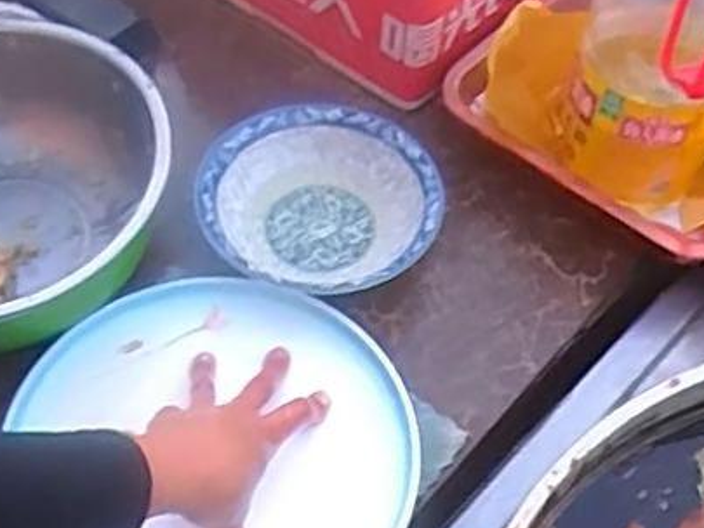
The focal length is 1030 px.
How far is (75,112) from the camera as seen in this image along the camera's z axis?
0.796 meters

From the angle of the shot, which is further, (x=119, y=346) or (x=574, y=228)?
(x=574, y=228)

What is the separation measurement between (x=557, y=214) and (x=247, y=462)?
376 mm

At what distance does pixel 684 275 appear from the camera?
79.3 centimetres

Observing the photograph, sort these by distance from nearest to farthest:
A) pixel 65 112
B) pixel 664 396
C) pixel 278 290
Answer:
pixel 664 396 → pixel 278 290 → pixel 65 112

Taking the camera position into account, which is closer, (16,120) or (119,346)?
(119,346)

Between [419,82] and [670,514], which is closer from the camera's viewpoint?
[670,514]

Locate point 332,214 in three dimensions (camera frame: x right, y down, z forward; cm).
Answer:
(-1.5, -3.7, 78.7)

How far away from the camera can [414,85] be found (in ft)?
2.842

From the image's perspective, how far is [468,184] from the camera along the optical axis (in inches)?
32.81

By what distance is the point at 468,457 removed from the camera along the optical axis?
697 millimetres

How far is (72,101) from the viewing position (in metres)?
0.793

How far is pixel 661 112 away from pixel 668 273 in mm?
129

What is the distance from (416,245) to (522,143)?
129 millimetres

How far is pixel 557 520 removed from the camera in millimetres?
648

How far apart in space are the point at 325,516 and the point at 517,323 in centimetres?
21.4

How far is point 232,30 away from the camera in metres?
0.942

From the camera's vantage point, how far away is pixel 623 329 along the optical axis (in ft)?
2.534

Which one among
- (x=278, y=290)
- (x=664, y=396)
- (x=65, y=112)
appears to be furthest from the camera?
(x=65, y=112)

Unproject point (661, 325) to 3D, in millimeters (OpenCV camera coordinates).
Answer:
(231, 46, 778)

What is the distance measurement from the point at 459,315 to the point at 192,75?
34.0 cm

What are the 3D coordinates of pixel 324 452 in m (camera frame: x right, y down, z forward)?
(-0.018, 0.122, 0.666)

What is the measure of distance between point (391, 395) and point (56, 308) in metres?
0.224
